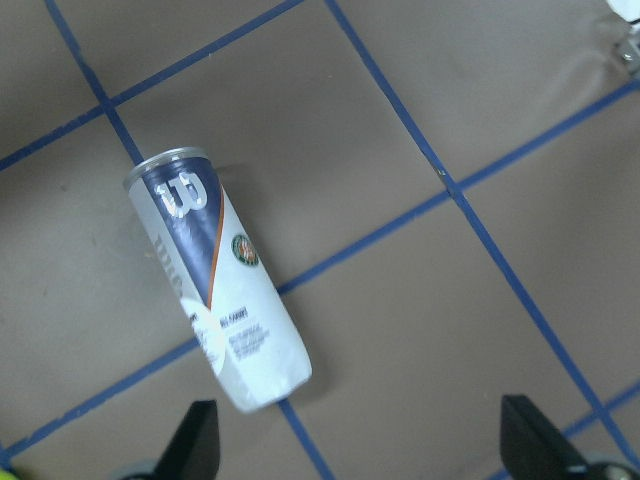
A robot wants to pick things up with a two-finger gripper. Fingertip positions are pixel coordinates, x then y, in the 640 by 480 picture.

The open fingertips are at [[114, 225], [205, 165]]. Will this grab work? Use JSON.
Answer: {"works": false, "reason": "slips"}

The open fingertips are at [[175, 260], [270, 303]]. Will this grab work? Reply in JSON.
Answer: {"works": false, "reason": "too_narrow"}

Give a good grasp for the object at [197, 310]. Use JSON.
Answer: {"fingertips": [[171, 303], [270, 252]]}

